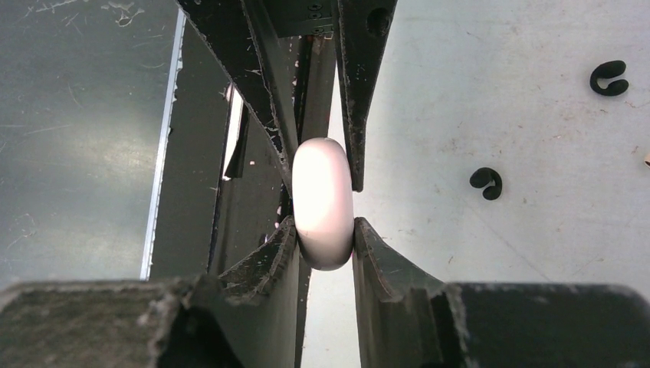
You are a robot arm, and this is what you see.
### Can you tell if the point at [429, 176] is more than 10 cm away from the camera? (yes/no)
yes

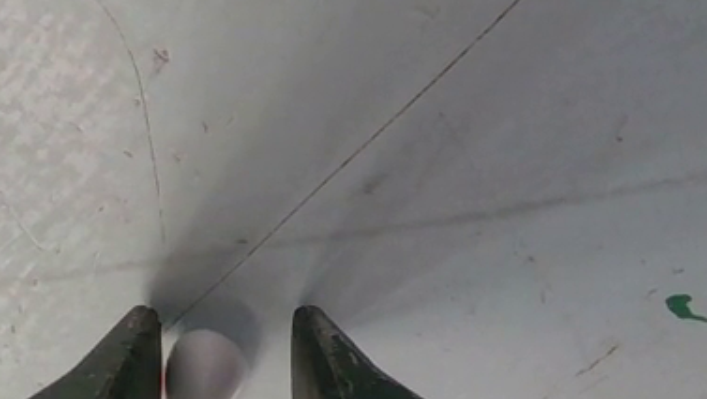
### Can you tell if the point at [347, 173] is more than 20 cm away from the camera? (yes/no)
no

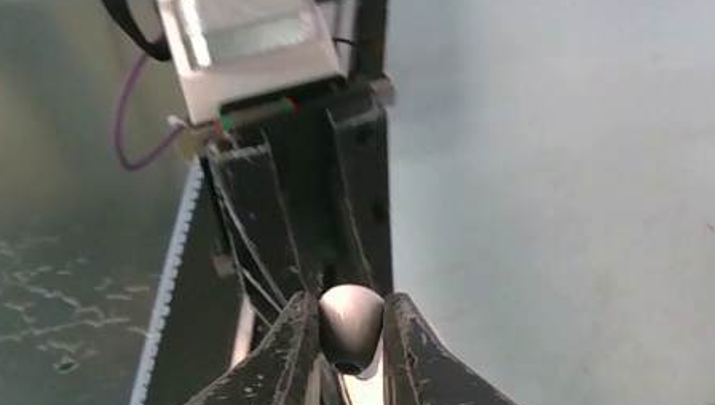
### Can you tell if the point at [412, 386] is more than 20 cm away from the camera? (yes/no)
no

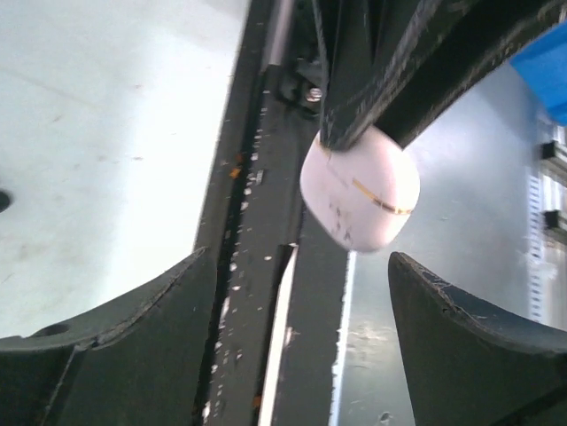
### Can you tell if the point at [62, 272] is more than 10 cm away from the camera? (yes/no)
yes

